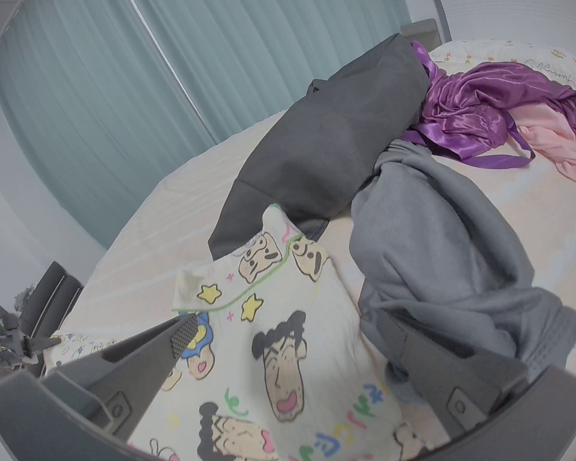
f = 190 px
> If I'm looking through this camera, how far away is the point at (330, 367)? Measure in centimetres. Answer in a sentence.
The z-distance from the camera to the point at (330, 367) is 8 cm.
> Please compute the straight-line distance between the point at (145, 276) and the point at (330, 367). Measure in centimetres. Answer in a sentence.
A string stretched from the point at (145, 276) to the point at (330, 367) would measure 32 cm.
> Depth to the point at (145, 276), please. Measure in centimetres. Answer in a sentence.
The estimated depth of the point at (145, 276) from the camera is 27 cm.
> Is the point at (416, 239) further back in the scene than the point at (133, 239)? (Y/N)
N.
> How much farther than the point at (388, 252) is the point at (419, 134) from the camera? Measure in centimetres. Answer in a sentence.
Taking the point at (388, 252) as the reference, the point at (419, 134) is farther away by 10 cm.
